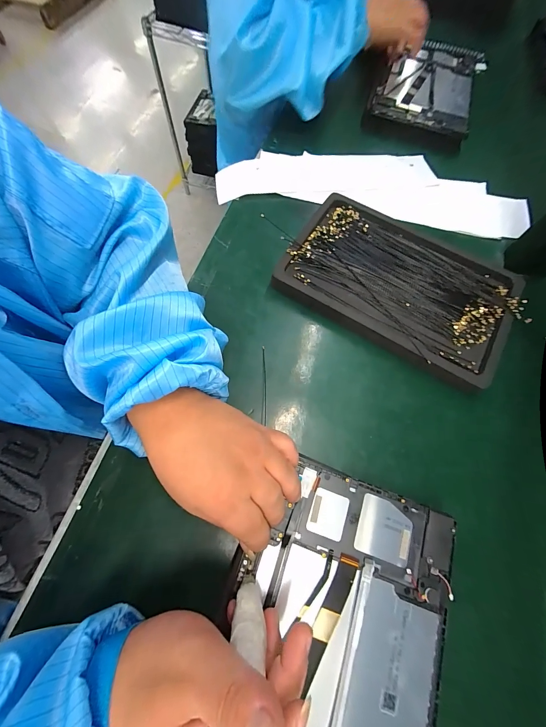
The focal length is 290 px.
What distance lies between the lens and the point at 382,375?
292 mm

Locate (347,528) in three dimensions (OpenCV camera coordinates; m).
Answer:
(0.058, 0.128, 0.222)

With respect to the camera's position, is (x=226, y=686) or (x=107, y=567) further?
(x=107, y=567)

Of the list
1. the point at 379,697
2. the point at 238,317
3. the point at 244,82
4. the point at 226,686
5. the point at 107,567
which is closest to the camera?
the point at 226,686

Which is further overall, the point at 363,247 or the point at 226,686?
the point at 363,247

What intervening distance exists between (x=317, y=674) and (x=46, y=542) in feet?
0.73

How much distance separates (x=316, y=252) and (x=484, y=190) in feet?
0.89

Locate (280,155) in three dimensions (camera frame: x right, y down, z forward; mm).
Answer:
(10, -297, 414)

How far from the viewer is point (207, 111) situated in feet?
4.01

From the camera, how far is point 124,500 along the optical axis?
244 mm

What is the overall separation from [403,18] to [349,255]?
1.113 feet

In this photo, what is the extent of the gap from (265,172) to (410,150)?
0.709ft

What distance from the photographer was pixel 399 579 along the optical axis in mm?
210

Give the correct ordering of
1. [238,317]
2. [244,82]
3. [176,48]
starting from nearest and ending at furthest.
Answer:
[238,317] < [244,82] < [176,48]

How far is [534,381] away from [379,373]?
17.5 cm

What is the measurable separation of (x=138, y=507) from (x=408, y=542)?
219mm

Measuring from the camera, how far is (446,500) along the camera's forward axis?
26.0 cm

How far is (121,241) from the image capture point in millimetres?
208

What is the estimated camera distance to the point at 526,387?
306 mm

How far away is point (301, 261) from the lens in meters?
0.33

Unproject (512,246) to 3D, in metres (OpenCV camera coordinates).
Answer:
(0.294, -0.144, 0.352)

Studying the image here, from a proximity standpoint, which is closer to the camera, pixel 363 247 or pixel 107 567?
pixel 107 567

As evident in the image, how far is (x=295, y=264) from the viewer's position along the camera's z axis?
0.33 meters
